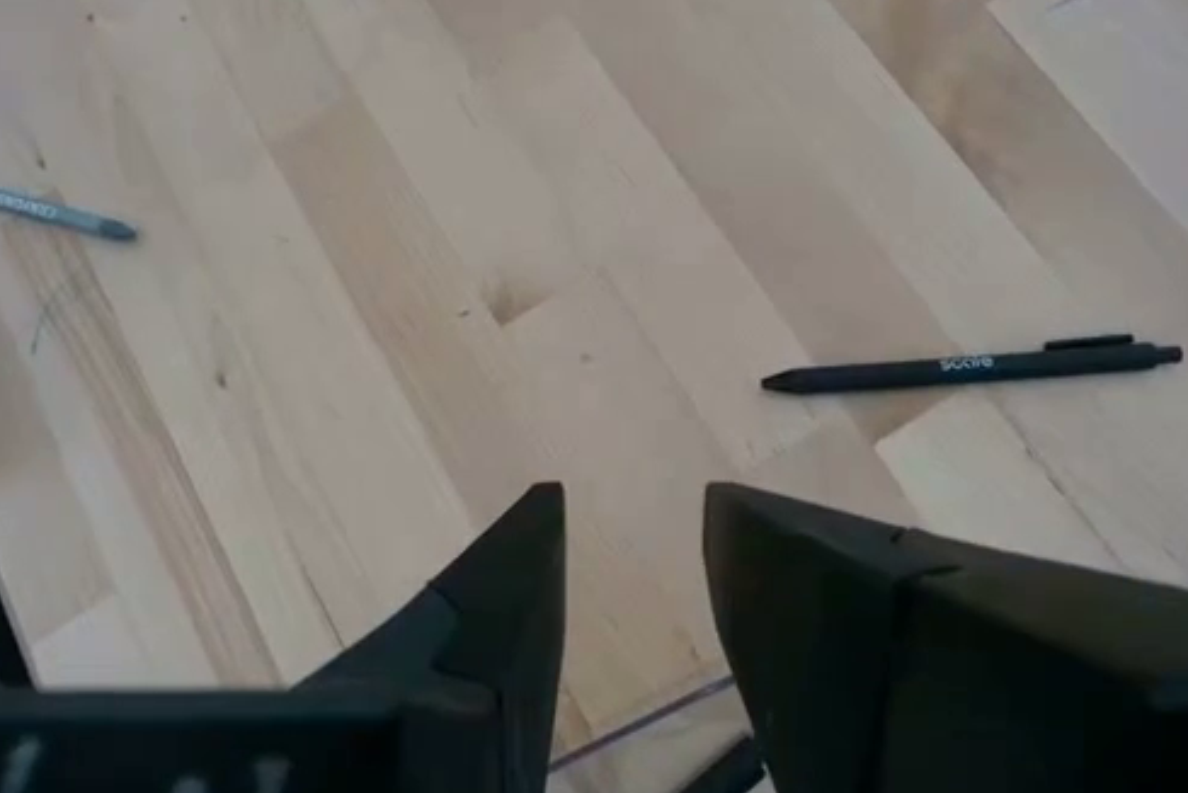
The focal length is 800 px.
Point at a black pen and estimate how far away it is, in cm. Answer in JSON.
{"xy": [1094, 355], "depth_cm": 28.1}
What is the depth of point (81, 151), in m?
0.363
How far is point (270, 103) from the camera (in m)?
0.355
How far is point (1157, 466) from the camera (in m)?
0.277
